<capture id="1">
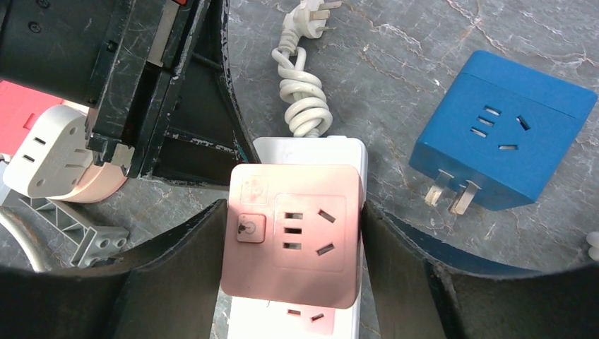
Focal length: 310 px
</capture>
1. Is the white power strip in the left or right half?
left
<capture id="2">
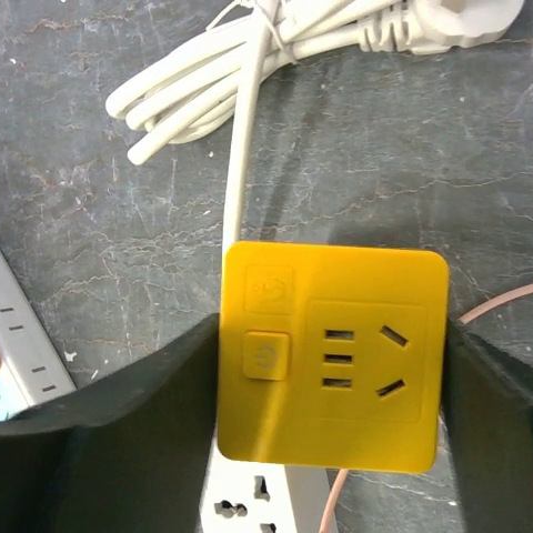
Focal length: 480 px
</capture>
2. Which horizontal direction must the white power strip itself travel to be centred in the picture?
right
